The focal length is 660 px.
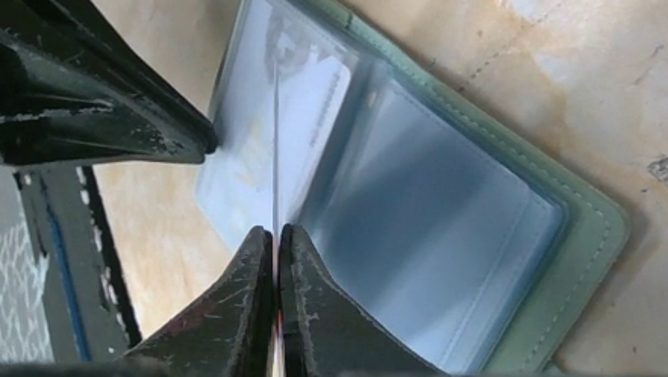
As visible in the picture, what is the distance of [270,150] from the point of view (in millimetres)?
214

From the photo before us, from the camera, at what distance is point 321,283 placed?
106 millimetres

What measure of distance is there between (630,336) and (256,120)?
0.422 ft

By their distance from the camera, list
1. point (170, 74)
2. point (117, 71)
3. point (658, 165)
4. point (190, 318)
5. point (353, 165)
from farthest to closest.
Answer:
point (170, 74)
point (117, 71)
point (353, 165)
point (658, 165)
point (190, 318)

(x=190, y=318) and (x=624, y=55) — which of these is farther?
(x=624, y=55)

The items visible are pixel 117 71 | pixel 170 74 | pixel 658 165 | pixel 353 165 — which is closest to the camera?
pixel 658 165

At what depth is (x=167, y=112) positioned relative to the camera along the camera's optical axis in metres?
0.223

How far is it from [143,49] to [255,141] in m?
0.137

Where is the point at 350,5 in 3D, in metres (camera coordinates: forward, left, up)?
(0.202, -0.005, 0.057)

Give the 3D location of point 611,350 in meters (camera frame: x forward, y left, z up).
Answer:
(0.144, -0.058, -0.034)

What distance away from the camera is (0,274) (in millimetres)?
563

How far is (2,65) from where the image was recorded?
0.224 m

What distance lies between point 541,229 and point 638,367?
3.4cm

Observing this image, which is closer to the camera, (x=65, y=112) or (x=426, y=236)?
(x=426, y=236)

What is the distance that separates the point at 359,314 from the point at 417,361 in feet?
0.054

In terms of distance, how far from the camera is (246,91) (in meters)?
0.222

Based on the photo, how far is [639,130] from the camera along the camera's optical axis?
0.136 m

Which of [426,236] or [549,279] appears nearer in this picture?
[549,279]

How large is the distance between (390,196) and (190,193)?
5.47 inches

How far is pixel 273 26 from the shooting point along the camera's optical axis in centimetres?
20.9

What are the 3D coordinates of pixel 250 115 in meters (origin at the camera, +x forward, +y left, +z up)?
(0.221, 0.029, 0.025)

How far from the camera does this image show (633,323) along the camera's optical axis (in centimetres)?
14.0

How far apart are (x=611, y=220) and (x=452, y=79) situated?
57 millimetres
